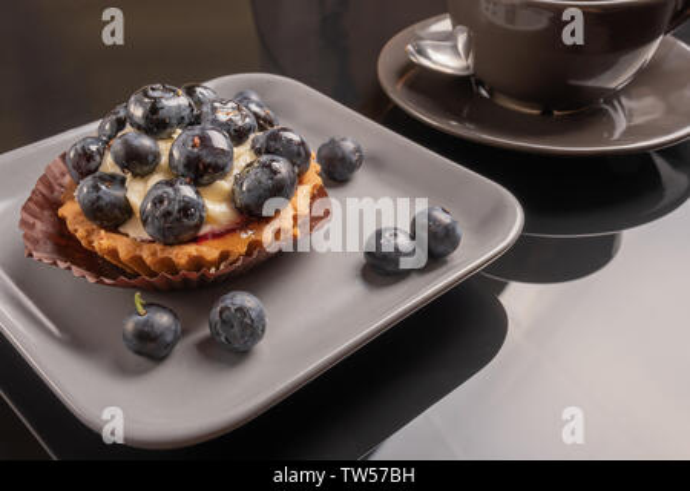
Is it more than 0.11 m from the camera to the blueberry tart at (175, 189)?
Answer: Yes
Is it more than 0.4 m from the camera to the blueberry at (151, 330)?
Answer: No
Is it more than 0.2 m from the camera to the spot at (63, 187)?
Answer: Yes
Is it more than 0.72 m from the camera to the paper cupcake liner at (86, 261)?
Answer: No
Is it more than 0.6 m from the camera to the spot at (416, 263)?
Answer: No
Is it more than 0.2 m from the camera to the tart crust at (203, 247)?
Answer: Yes
